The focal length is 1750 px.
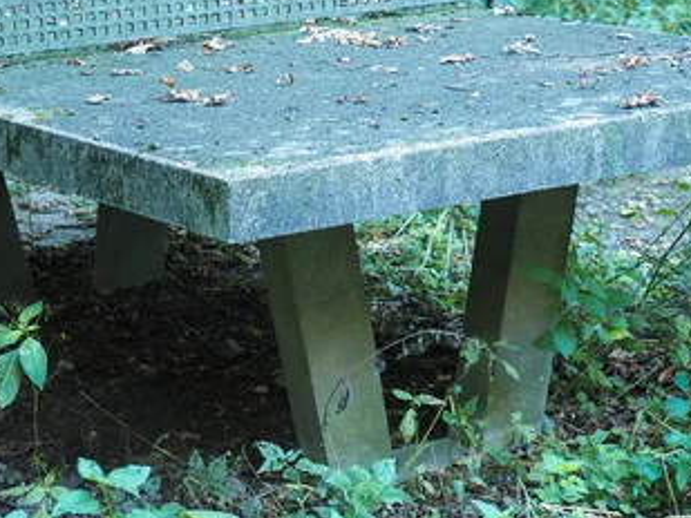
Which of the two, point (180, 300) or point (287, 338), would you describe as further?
point (180, 300)

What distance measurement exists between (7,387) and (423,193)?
3.28ft

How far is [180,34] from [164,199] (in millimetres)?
1819

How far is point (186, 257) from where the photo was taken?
663 centimetres

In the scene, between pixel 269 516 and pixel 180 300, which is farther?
pixel 180 300

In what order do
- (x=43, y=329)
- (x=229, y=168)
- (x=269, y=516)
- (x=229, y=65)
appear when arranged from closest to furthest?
1. (x=229, y=168)
2. (x=269, y=516)
3. (x=229, y=65)
4. (x=43, y=329)

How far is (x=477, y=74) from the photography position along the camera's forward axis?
15.0ft

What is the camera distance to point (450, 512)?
4.19 metres

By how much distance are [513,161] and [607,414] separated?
136cm

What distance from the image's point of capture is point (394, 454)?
4334 millimetres

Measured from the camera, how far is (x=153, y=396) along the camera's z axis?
5.06 meters

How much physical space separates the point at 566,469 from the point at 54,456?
1.42 metres

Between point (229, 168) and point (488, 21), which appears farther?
point (488, 21)

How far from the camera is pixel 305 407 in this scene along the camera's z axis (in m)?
4.16

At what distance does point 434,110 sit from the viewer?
4.06 metres

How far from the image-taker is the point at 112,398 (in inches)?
198

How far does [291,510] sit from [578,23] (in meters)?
2.09

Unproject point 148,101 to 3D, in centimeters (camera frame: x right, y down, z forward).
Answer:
(-48, -39, 429)

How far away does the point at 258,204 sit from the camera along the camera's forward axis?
336cm

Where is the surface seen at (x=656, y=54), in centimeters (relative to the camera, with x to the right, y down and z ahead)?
(86, -57, 482)

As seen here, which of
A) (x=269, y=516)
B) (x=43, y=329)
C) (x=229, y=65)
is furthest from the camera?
(x=43, y=329)

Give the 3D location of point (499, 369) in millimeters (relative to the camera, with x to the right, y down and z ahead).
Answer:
(399, 286, 4530)

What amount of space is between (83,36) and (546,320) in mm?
1560
